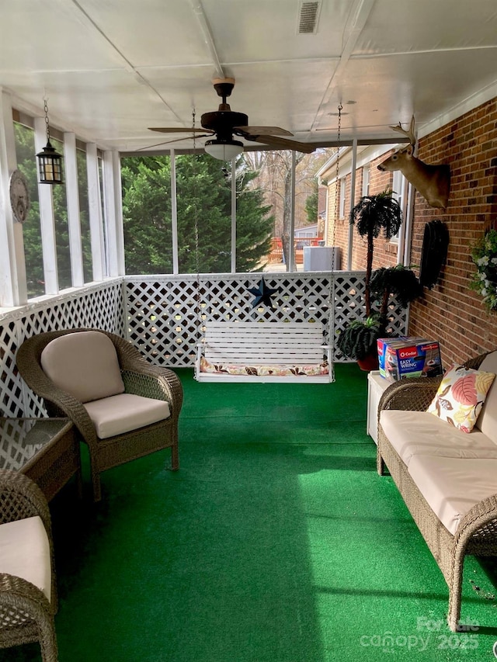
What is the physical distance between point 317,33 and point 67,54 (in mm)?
1397

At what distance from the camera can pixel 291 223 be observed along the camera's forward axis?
601 centimetres

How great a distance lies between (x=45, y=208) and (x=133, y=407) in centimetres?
212

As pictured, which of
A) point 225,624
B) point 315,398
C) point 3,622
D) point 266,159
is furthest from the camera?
point 266,159

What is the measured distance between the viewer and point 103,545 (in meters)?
2.60

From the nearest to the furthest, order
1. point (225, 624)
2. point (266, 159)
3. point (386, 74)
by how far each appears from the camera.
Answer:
1. point (225, 624)
2. point (386, 74)
3. point (266, 159)

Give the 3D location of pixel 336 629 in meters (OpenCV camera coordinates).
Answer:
(0.36, 1.22, 2.03)

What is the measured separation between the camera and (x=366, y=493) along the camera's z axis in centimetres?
308

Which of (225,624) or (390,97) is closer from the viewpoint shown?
(225,624)

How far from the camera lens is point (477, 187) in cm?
389

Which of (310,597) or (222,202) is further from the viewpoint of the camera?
(222,202)

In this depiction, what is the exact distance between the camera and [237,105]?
166 inches

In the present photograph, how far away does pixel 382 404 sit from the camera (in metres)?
3.21

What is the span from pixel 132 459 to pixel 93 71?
2462mm

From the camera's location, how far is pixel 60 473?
2684mm

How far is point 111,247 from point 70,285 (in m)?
1.22

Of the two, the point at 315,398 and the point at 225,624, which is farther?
the point at 315,398

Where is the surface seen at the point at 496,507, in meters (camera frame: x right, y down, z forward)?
(0.94, 0.67, 1.88)

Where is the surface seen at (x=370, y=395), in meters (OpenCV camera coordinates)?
(0.93, 0.49, 3.80)

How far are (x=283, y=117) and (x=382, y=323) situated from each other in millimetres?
2408

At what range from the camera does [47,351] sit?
336 centimetres

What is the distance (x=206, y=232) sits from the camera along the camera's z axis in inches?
260

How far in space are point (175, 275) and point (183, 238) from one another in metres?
1.34
